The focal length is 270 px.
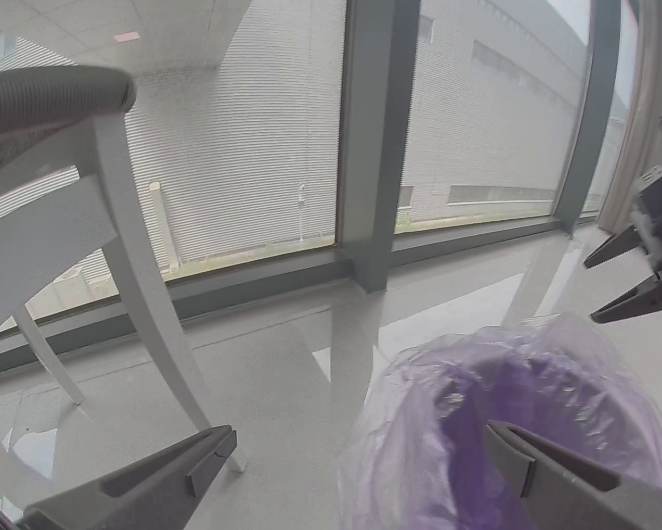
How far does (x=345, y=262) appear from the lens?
0.702m

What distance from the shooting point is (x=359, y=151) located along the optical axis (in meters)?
0.576

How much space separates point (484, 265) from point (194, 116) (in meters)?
0.915

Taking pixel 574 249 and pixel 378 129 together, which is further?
pixel 574 249

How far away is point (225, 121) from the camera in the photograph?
51.3 centimetres

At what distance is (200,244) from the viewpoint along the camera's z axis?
60.2cm

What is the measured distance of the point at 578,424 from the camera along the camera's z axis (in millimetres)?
157

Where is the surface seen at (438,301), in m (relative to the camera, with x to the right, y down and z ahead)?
(0.275, 0.091, 0.653)

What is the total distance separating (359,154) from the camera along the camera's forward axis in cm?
57.9

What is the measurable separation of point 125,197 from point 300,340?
0.443 meters

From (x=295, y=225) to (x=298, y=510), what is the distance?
0.594 metres

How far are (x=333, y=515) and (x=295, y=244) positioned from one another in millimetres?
590

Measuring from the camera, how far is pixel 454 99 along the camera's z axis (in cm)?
70.9

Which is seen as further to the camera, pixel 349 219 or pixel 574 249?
pixel 574 249

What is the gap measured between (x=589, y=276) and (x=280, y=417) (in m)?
1.261

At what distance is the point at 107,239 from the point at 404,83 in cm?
54.0

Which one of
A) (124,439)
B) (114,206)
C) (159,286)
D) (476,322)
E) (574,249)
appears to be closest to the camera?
(114,206)

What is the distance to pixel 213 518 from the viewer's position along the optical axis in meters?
0.243

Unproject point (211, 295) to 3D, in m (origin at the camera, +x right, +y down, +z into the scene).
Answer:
(-0.267, 0.064, 0.579)

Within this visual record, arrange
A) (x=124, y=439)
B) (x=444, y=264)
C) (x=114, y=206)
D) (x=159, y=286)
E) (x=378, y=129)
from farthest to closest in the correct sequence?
(x=444, y=264), (x=378, y=129), (x=124, y=439), (x=159, y=286), (x=114, y=206)

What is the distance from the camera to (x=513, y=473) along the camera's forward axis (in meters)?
0.058

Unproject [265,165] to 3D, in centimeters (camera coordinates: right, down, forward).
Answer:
(-14.7, -22.5, 59.1)
